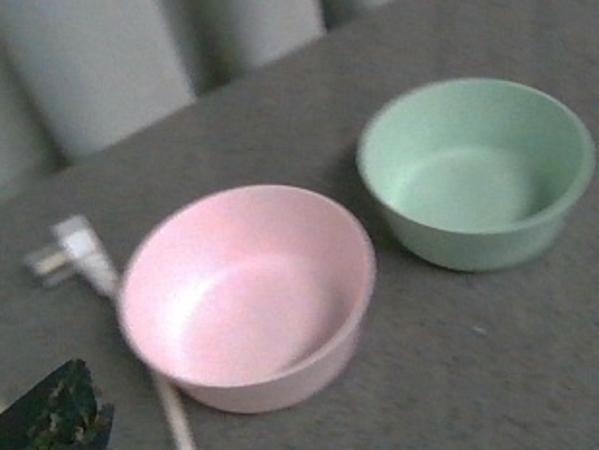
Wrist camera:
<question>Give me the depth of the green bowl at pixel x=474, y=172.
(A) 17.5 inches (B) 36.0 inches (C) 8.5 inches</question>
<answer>(A)</answer>
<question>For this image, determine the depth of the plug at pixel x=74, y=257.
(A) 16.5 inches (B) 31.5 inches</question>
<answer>(A)</answer>
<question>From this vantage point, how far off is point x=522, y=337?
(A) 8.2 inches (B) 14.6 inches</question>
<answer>(B)</answer>
